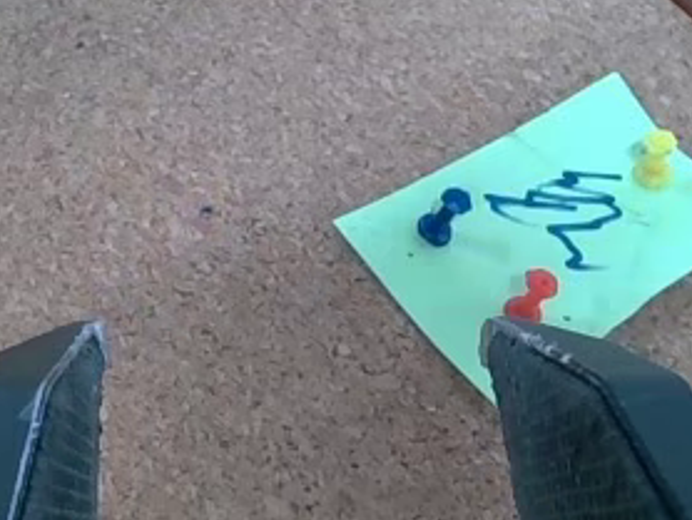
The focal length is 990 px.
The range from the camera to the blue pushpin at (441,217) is 20.7 centimetres.
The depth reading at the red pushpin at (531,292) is 20.2 centimetres.
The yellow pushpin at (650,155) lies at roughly 22.2 centimetres from the camera.
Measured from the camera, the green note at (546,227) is 21.1 centimetres away.
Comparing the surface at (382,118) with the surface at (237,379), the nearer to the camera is the surface at (237,379).
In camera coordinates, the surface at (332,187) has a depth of 21.3 centimetres.
